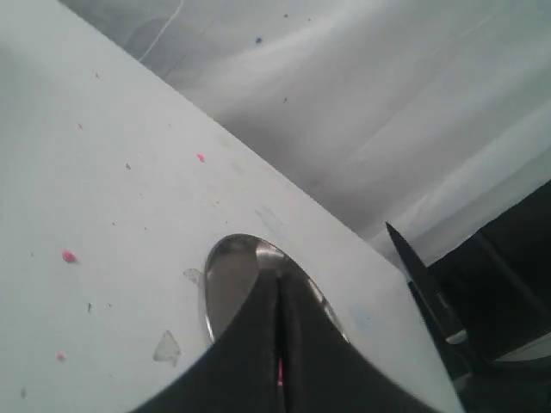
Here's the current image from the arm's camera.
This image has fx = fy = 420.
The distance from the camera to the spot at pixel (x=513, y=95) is 867 mm.
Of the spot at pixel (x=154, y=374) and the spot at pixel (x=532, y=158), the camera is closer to the spot at pixel (x=154, y=374).
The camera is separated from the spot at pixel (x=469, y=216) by 1045 mm.
